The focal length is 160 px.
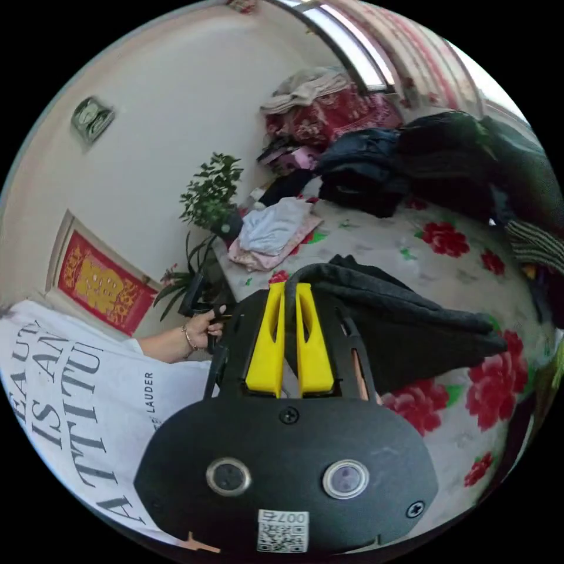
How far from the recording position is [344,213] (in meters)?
0.603

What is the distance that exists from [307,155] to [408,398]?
126.5 cm

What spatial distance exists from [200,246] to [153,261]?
1.651 feet

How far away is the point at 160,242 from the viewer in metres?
1.065

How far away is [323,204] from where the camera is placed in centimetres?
71.1

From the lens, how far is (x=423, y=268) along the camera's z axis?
1.097 feet

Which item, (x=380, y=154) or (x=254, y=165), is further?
(x=254, y=165)

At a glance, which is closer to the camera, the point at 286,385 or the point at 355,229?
the point at 286,385

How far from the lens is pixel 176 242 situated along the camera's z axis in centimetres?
113.0

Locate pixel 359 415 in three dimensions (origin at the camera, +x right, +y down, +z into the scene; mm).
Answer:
(25, 42, 41)

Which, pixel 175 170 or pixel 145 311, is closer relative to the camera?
pixel 175 170

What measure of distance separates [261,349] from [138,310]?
1.995 m

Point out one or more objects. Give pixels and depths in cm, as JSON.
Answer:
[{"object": "potted plant", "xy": [211, 194], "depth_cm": 78.0}]

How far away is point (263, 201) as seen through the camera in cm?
97.9

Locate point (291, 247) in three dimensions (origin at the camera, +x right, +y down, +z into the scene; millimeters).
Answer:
(33, -152, 626)

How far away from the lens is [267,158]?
1.019 metres

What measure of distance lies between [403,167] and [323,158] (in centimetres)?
31.2

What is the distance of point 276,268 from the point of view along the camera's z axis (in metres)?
0.621
